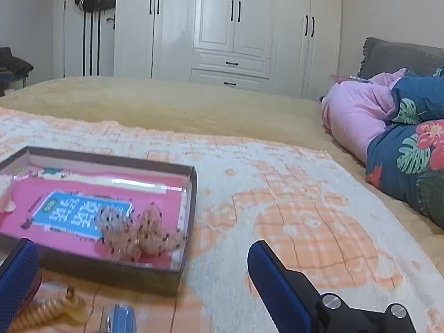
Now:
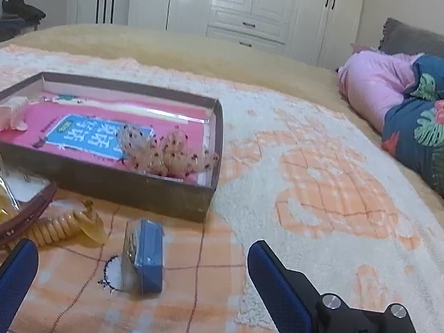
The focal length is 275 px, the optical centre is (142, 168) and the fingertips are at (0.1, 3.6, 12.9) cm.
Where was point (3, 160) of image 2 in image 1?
out of view
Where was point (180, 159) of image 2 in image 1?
[153, 240]
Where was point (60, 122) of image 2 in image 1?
[45, 201]
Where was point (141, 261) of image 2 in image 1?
out of view
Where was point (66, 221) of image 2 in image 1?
[52, 305]
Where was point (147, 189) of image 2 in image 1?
[122, 273]
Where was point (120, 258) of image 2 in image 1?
out of view
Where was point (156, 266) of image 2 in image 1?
out of view
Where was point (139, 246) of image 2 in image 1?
[112, 329]
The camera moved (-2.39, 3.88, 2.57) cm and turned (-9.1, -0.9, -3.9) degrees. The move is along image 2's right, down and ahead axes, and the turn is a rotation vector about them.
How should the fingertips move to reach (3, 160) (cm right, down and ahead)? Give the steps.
Match in image 1: out of view, so can't triangulate
Estimated depth: about 24.8 cm
Right of the camera: about -13.9 cm
Down from the camera: about -0.9 cm
Offset = (right, down, depth) - fingertips = (-13.9, -0.9, 24.8) - (0.1, 3.6, 12.9) = (-14.0, -4.5, 11.9) cm
Between the fingers? no
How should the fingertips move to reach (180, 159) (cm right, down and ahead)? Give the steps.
Match in image 1: (153, 240)
Lens distortion: too large to triangulate
Estimated depth: about 24.2 cm
Right of the camera = (x - centre x) * depth / focal length = (180 - 142) * 24.2 / 275 = 3.3 cm
Down from the camera = (y - centre y) * depth / focal length = (159 - 168) * 24.2 / 275 = -0.8 cm
Offset = (right, down, depth) - fingertips = (3.3, -0.8, 24.2) - (0.1, 3.6, 12.9) = (3.2, -4.4, 11.3) cm
Between the fingers? no
